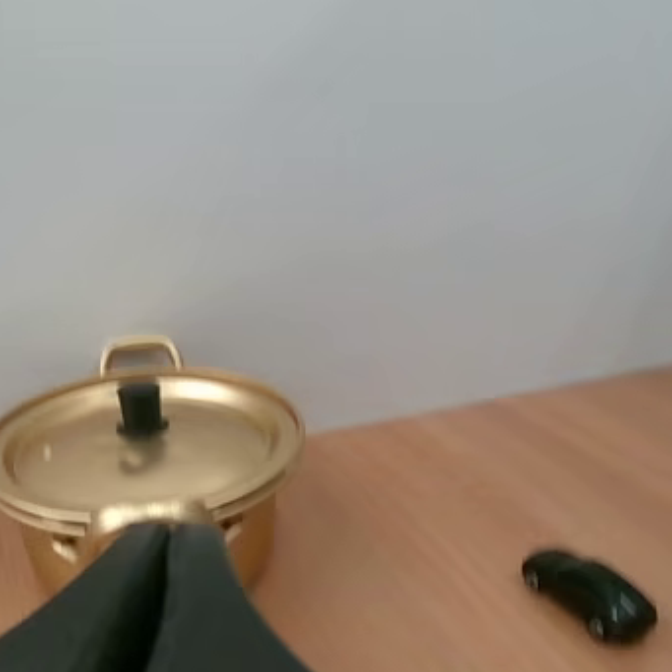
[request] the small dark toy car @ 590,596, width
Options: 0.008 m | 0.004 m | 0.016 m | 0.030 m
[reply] 0.030 m
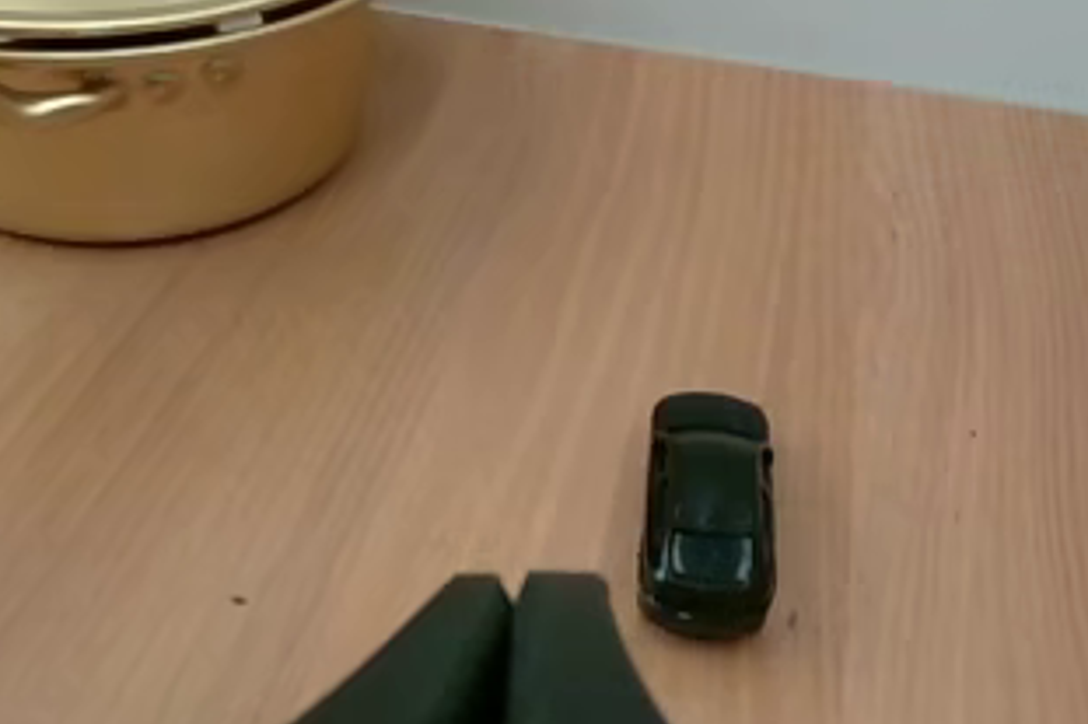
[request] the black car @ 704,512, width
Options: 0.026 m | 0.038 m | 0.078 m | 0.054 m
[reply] 0.026 m
